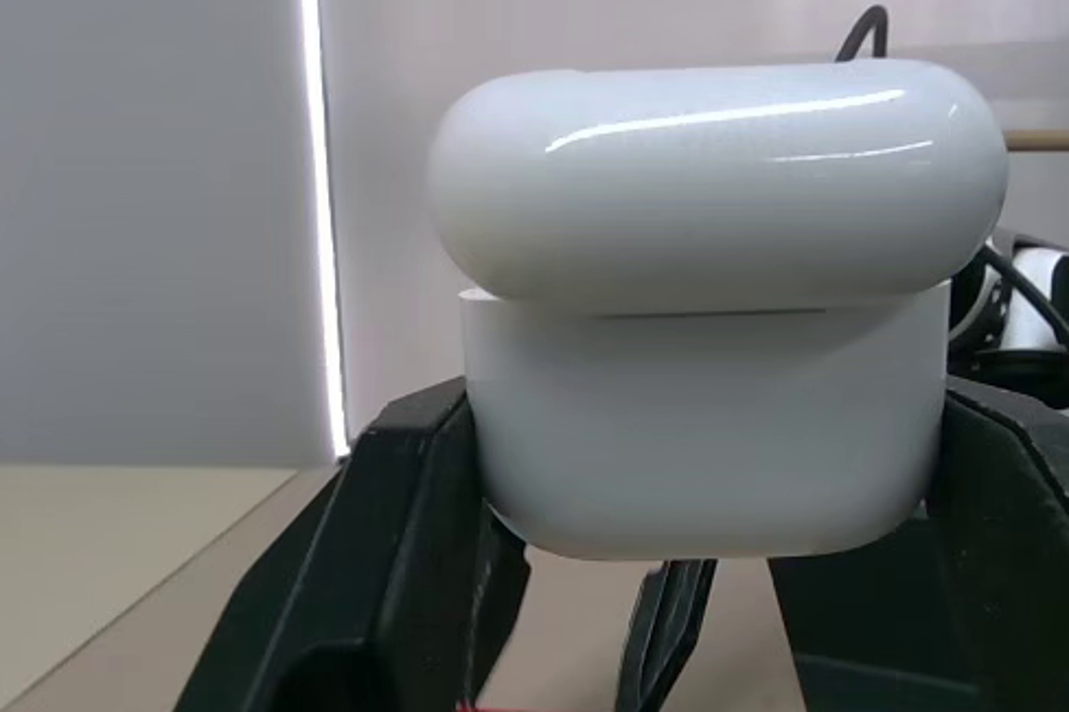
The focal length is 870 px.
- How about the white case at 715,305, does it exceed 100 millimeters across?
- no
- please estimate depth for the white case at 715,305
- 80 millimeters
